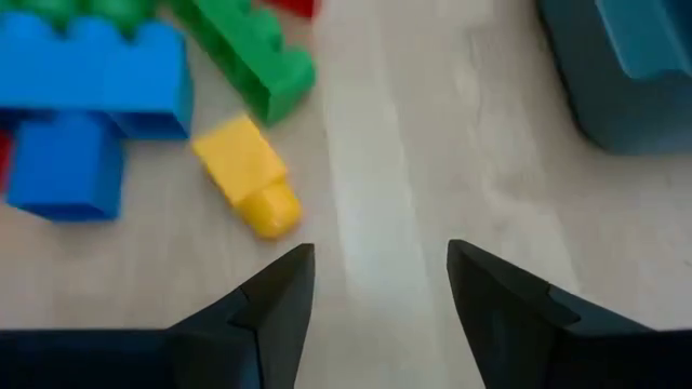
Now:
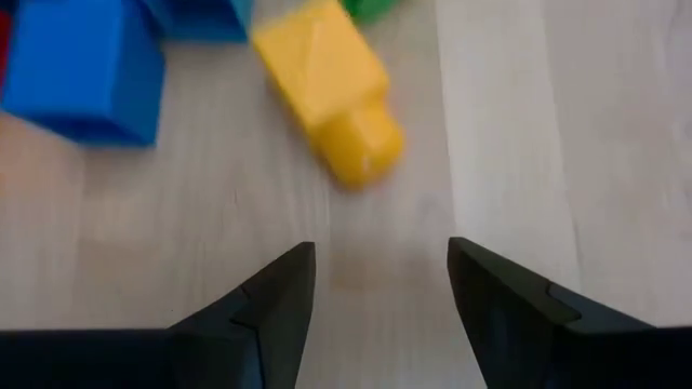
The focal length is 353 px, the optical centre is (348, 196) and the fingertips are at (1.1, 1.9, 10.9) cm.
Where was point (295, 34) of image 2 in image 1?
[223, 142]
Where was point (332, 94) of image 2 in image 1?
[249, 182]
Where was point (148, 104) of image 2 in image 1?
[114, 190]
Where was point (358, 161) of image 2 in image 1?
[269, 225]
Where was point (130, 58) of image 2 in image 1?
[103, 160]
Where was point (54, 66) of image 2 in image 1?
[46, 169]
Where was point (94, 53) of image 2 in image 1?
[77, 159]
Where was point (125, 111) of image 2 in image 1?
[99, 198]
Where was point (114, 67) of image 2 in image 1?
[92, 168]
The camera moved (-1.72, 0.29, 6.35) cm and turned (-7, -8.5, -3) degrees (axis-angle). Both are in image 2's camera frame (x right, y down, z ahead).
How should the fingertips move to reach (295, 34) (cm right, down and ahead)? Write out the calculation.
Same point in image 1: (223, 142)
Lens distortion: small
Corrected for the turn = (223, 142) rotated by (7, 8.5, 3) degrees = (281, 95)
Disparity in y = 95 - 34 = 61 px
Pixels from centre = 95 - 196 = -101 px
Depth = (focal length * move down - pixels from centre * move ahead) / disparity = (353 * 0.29 - (-101) * 6.35) / 61 = (102.37 - (-641.35)) / 61 = 743.72 / 61 = 12.2 cm
Right of the camera = (x - centre x) * depth / focal length = (295 - 348) * 12.2 / 353 = -1.8 cm
Down from the camera = (y - centre y) * depth / focal length = (34 - 196) * 12.2 / 353 = -5.6 cm
Offset = (right, down, depth) - fingertips = (-1.8, -5.6, 12.2) - (1.1, 1.9, 10.9) = (-2.9, -7.5, 1.3) cm
Between the fingers? no
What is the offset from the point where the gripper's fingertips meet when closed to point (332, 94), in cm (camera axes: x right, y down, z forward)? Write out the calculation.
Same point in image 1: (249, 182)
Lens distortion: small
Corrected for the turn = (249, 182) rotated by (7, 8.5, 3) degrees = (305, 136)
Disparity in y = 136 - 94 = 42 px
Pixels from centre = 136 - 196 = -60 px
Depth = (focal length * move down - pixels from centre * move ahead) / disparity = (353 * 0.29 - (-60) * 6.35) / 42 = (102.37 - (-381)) / 42 = 483.37 / 42 = 11.5 cm
Right of the camera = (x - centre x) * depth / focal length = (332 - 348) * 11.5 / 353 = -0.5 cm
Down from the camera = (y - centre y) * depth / focal length = (94 - 196) * 11.5 / 353 = -3.3 cm
Offset = (right, down, depth) - fingertips = (-0.5, -3.3, 11.5) - (1.1, 1.9, 10.9) = (-1.6, -5.2, 0.6) cm
Between the fingers? no
